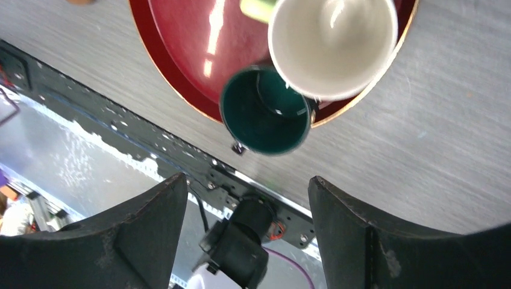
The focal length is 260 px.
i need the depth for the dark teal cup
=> Roughly 314 millimetres
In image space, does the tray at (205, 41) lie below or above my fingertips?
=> Above
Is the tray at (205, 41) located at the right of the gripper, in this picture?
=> No
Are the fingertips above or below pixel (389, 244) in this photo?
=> Above
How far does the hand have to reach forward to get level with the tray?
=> Roughly 222 millimetres
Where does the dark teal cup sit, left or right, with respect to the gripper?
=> Right
